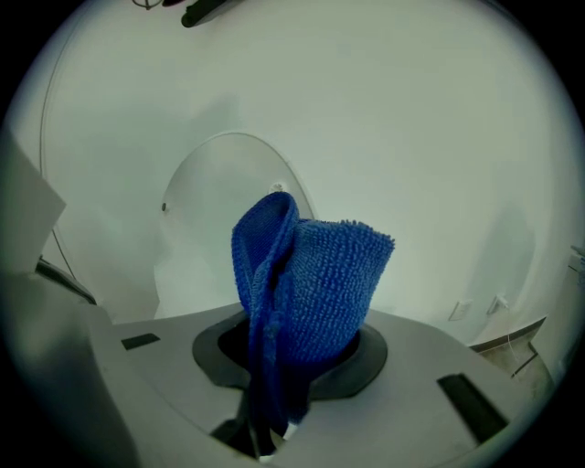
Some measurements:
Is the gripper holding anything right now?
Yes, it appears to be holding a blue cloth.
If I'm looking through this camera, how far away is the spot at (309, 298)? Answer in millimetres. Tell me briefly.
47mm, roughly.
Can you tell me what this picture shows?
A wide-angle view shows a blue, textured cloth standing up in front of a pale wall, with grey and black gripper parts around it and a round white panel behind.
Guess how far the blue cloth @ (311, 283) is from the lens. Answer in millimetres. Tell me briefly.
Roughly 48mm from the viewpoint.
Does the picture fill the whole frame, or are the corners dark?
The corners are dark.
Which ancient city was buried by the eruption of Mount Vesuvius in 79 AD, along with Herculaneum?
Pompeii
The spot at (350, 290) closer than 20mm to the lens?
No.
